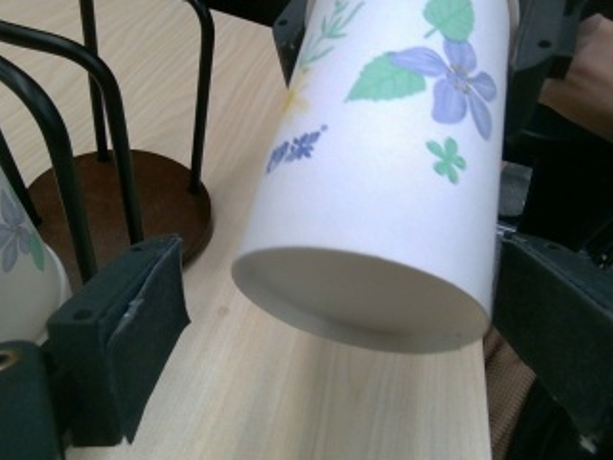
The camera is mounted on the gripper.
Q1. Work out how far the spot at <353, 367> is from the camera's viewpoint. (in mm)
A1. That's 219 mm.

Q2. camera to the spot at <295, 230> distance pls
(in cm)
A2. Around 7.1 cm.

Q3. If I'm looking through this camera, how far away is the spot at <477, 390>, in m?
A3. Approximately 0.226 m.

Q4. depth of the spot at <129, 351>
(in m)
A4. About 0.069 m from the camera.

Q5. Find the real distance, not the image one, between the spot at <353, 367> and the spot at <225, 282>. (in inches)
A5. Roughly 3.3 in in a straight line.

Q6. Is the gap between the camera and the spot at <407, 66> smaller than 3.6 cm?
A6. no

